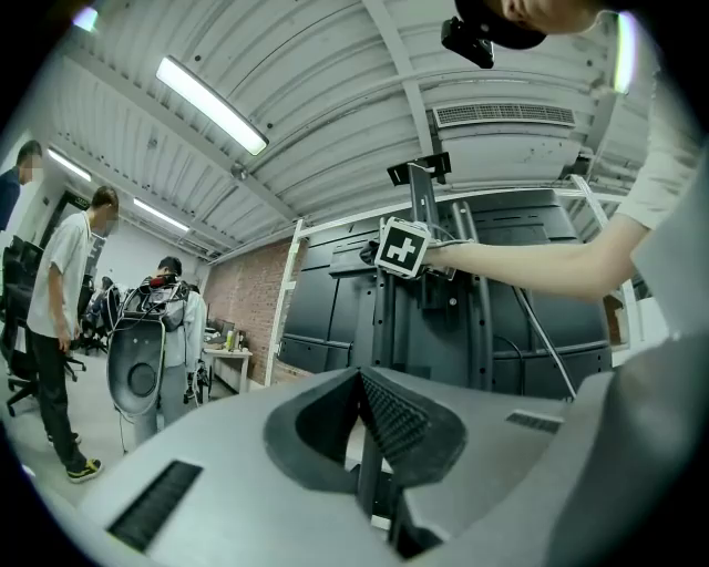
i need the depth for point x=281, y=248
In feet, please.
7.9
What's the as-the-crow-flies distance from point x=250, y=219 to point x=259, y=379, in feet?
8.5
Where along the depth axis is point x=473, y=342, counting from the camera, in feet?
0.9
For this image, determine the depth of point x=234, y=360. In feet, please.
7.0
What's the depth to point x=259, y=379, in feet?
5.9
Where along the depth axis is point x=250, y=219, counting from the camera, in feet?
8.5
